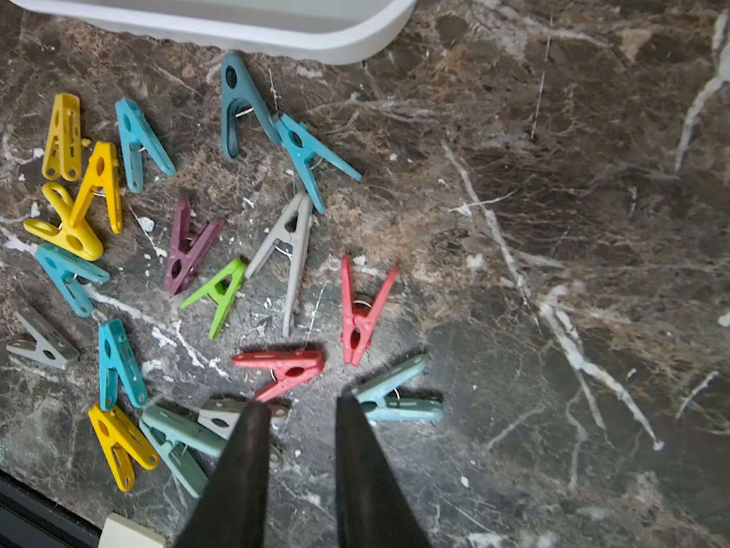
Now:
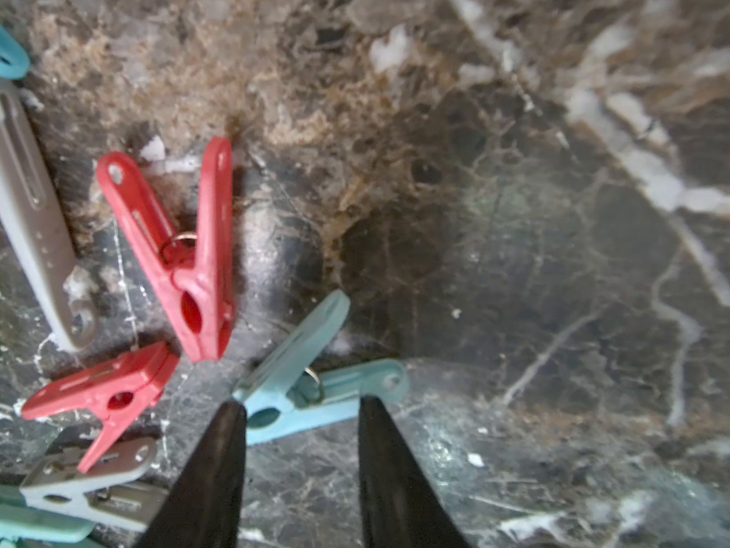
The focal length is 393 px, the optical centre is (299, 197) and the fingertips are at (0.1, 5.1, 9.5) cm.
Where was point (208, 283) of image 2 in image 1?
[368, 329]
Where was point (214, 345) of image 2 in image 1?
[357, 359]
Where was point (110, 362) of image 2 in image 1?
[290, 351]
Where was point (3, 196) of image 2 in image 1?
[297, 256]
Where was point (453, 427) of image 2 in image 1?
[457, 455]
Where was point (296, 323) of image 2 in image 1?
[393, 365]
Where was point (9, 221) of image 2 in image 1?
[293, 268]
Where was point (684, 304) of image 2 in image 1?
[580, 418]
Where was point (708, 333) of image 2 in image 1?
[590, 438]
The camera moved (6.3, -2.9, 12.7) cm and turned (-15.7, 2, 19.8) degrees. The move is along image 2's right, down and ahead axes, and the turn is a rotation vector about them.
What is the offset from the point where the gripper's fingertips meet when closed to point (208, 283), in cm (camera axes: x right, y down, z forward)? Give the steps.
In image 1: (368, 329)
Lens distortion: small
Without the rotation = (368, 329) rotated by (15.7, -2, -19.8) degrees = (372, 191)
Disparity in x = 372 - 208 = 164 px
Pixels from centre = 372 - 299 = 73 px
Depth = (focal length * move right - pixels from centre * move ahead) / disparity = (393 * 6.3 - 73 * 12.7) / 164 = (2475.9 - 927.1) / 164 = 1548.8 / 164 = 9.4 cm
Right of the camera ~ -2.2 cm
Down from the camera ~ 1.9 cm
From the fingertips = (right, down, depth) - fingertips = (-2.2, 1.9, 9.4) - (0.1, 5.1, 9.5) = (-2.3, -3.2, -0.1) cm
If I closed now, would that point be between the fingertips? no
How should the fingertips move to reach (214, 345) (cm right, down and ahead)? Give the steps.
In image 1: (357, 359)
Lens distortion: small
Without the rotation = (357, 359) rotated by (15.7, -2, -19.8) degrees = (370, 220)
Disparity in x = 370 - 214 = 156 px
Pixels from centre = 370 - 299 = 71 px
Depth = (focal length * move right - pixels from centre * move ahead) / disparity = (393 * 6.3 - 71 * 12.7) / 156 = (2475.9 - 901.7) / 156 = 1574.2 / 156 = 10.1 cm
Right of the camera ~ -2.2 cm
Down from the camera ~ 3.6 cm
From the fingertips = (right, down, depth) - fingertips = (-2.2, 3.6, 10.1) - (0.1, 5.1, 9.5) = (-2.3, -1.5, 0.6) cm
If I closed now, would that point be between the fingertips? maybe
